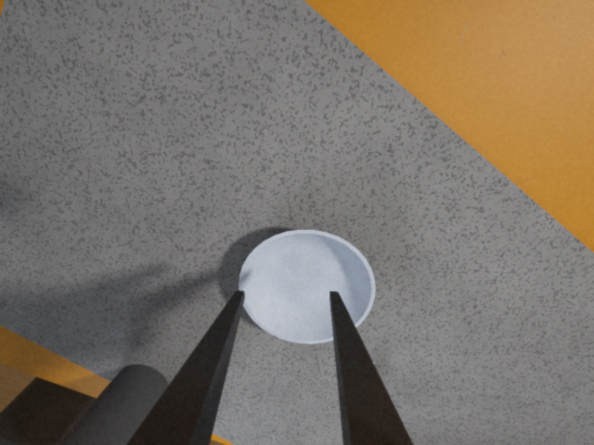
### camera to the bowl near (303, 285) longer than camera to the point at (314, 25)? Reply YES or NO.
YES

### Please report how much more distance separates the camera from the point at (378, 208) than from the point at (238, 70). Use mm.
31

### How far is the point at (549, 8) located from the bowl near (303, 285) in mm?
246

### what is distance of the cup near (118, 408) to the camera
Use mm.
269

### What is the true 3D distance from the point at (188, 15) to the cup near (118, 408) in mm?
319

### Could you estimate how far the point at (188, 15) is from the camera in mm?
192

